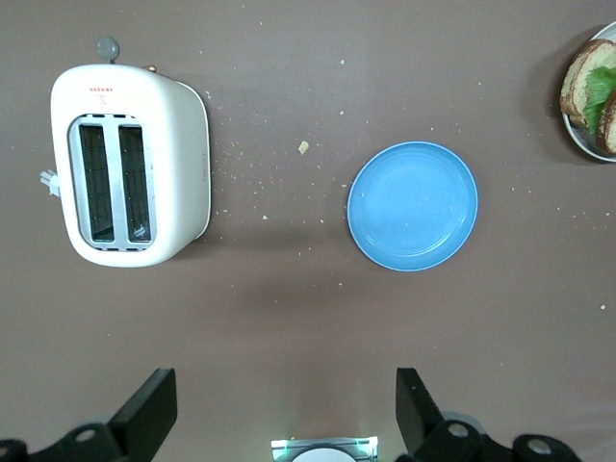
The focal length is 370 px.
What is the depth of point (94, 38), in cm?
51.5
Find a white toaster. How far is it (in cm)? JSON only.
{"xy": [131, 141], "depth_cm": 41.7}
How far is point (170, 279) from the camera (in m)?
0.603
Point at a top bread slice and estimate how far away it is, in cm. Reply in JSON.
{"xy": [598, 53], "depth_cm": 49.2}
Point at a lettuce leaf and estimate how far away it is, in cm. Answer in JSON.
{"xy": [598, 95], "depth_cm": 50.1}
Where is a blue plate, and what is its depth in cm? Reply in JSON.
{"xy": [411, 211], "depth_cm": 58.0}
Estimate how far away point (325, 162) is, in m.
0.563
